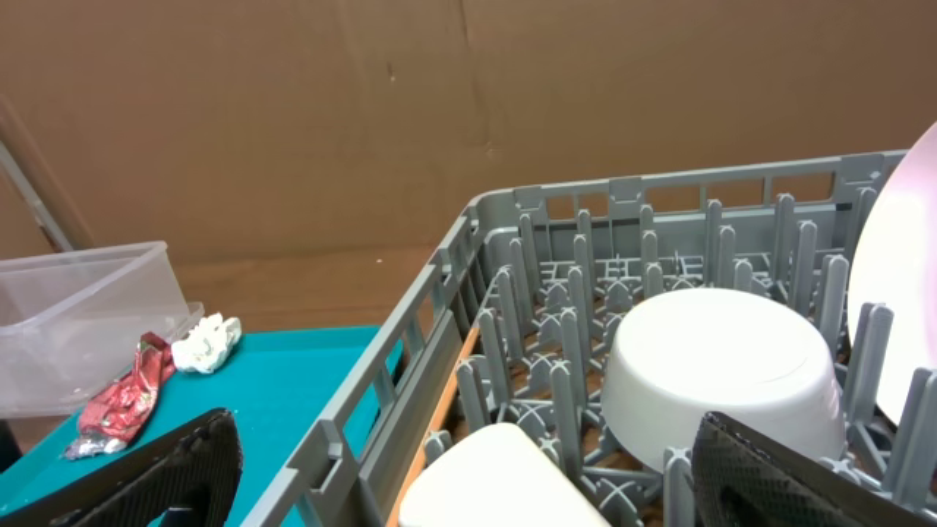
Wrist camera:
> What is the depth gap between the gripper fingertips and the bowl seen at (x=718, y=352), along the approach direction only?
117 millimetres more.
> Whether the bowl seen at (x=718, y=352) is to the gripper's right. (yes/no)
Yes
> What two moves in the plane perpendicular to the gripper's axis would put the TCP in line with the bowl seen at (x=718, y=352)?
You'd move 121 millimetres to the right and 62 millimetres down.
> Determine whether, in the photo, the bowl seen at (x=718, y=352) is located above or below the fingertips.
In the photo, the bowl seen at (x=718, y=352) is above the fingertips.
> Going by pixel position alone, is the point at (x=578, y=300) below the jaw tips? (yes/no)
No.
